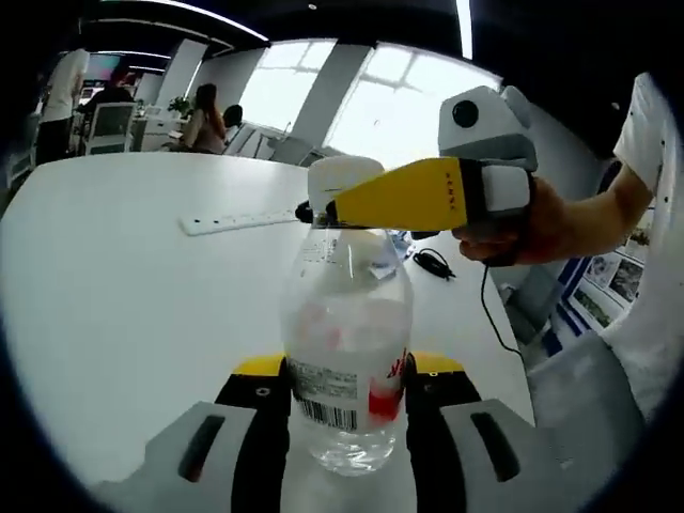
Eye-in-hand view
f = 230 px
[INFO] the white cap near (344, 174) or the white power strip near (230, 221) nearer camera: white cap
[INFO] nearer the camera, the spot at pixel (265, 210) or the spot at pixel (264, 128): spot at pixel (265, 210)
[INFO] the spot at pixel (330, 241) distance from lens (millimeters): 83
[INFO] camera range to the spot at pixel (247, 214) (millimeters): 399
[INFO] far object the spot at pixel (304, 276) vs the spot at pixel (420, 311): spot at pixel (420, 311)
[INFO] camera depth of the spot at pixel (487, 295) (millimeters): 597
